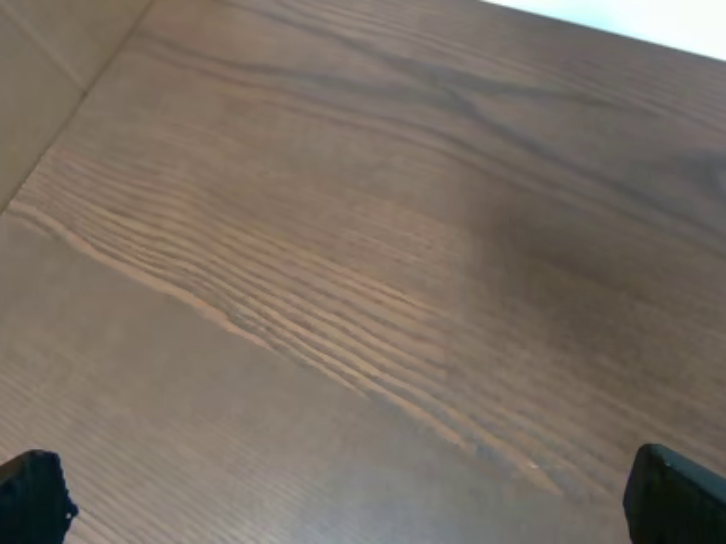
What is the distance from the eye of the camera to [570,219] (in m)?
0.439

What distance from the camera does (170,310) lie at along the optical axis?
0.460m

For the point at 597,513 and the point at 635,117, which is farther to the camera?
the point at 635,117

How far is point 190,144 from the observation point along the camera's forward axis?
0.515m

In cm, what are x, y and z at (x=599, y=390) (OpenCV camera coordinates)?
(15.4, 7.8, 39.5)

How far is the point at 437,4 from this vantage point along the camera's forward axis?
53.0 cm

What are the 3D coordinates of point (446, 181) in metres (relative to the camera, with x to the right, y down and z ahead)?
(0.065, -0.071, 0.465)

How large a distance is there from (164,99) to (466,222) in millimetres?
303

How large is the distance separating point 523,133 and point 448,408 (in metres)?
0.223

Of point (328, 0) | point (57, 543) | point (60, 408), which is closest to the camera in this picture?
point (57, 543)

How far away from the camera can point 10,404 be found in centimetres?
45.1

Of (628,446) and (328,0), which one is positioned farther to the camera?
(328,0)

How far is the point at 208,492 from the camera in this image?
406 mm

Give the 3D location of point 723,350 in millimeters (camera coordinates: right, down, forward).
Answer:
(233, 51, 392)

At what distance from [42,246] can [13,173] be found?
0.078 metres

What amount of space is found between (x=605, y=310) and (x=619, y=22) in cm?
24.9

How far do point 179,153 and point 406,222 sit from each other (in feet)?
0.702

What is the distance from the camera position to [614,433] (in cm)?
38.4

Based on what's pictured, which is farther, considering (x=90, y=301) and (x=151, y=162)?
(x=151, y=162)

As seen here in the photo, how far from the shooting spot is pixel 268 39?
546 mm

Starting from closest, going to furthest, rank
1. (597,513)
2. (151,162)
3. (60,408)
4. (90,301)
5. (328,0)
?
(597,513)
(60,408)
(90,301)
(151,162)
(328,0)

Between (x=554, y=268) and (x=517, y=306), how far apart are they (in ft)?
0.128

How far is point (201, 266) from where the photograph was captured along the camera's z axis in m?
0.470
